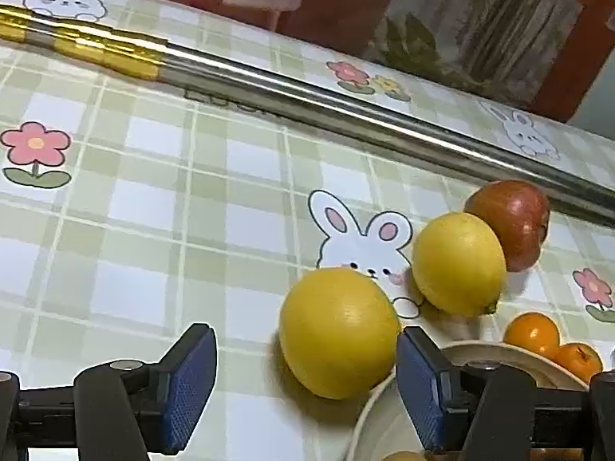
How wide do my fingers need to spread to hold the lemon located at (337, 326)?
2.0 in.
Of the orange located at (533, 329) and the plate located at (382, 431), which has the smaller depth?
The plate.
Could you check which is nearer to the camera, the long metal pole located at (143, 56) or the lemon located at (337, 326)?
The lemon.
